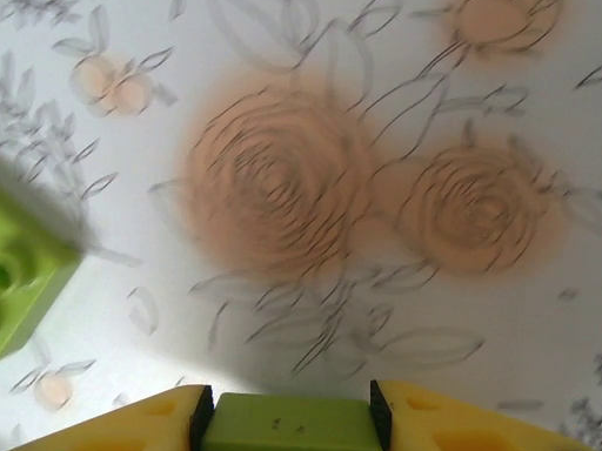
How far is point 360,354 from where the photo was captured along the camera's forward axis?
0.102m

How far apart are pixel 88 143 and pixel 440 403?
0.092 meters

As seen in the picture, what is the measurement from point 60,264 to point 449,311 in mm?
86

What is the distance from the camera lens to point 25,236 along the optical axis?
9.9cm

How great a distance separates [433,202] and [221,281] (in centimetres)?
4.9

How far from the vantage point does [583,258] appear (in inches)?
3.72

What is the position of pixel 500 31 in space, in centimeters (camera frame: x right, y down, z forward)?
(3.9, -3.8, 9.1)

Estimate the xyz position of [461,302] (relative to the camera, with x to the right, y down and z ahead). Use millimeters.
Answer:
(34, 16, 98)

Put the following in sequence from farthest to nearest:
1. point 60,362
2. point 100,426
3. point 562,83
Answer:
point 60,362
point 562,83
point 100,426

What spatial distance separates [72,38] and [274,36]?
0.047 metres

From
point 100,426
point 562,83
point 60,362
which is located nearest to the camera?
point 100,426

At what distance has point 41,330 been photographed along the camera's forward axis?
11.1 centimetres

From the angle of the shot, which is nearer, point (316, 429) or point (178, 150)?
point (316, 429)

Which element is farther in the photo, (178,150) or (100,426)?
(178,150)

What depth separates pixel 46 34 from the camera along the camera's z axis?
10.2cm

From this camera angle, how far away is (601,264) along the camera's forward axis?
0.094 m

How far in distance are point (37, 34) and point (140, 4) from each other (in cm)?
2.6

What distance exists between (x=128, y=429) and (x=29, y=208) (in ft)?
0.213

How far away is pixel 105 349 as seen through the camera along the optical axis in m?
0.110

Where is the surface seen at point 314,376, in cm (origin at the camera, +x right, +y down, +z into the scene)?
(0.3, 3.4, 10.4)

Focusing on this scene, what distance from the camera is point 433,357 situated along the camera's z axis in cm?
10.0

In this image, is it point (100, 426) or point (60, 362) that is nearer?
point (100, 426)

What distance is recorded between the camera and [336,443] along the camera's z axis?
0.256 feet
